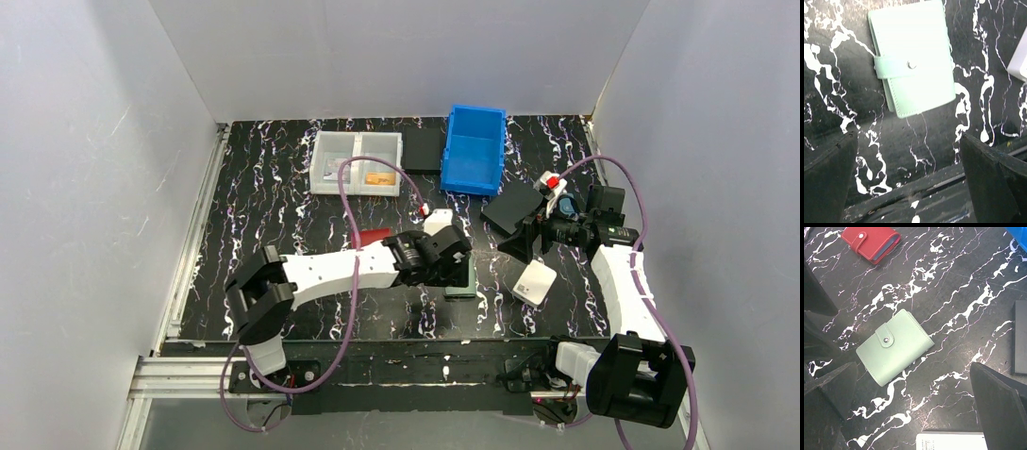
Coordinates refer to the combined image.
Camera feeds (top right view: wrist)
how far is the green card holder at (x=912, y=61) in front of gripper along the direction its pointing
About 82 mm.
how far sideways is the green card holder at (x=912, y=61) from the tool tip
Right by 4 mm.
